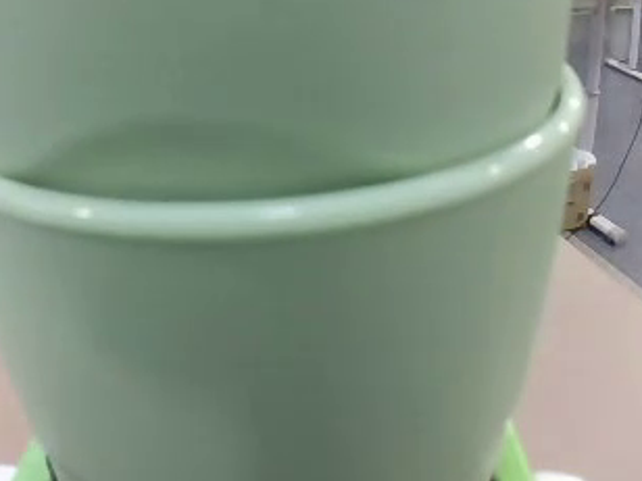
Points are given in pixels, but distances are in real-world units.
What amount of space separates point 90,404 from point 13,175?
27 millimetres

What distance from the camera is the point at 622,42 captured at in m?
4.376

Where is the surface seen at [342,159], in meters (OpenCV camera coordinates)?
(0.002, -0.007, 0.065)

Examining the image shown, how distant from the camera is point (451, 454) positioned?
0.295 feet

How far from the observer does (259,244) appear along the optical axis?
6.5 centimetres

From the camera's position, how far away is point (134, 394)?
0.076 meters

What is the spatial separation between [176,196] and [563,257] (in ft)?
1.848

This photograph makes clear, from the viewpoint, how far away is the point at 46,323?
75 mm

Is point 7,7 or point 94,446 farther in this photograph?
point 94,446

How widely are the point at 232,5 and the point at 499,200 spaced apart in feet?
0.105

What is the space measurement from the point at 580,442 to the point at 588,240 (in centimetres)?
215.8

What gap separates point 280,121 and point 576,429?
40.3 cm

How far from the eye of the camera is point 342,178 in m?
0.066

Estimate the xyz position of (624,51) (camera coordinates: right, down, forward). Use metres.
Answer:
(1.951, -1.154, 4.395)

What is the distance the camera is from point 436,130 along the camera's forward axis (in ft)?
0.219

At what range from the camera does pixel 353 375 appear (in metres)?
0.076

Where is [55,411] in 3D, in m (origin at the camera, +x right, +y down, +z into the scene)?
(-0.031, 0.021, 0.085)

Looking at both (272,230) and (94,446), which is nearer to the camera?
(272,230)

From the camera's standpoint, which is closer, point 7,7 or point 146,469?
point 7,7

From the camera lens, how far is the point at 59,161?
0.215ft
